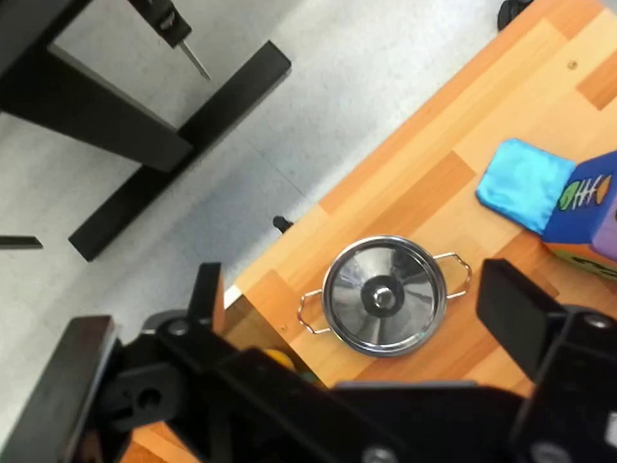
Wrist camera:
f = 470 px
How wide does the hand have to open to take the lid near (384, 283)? 10.1 cm
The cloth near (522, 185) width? 6.3 cm
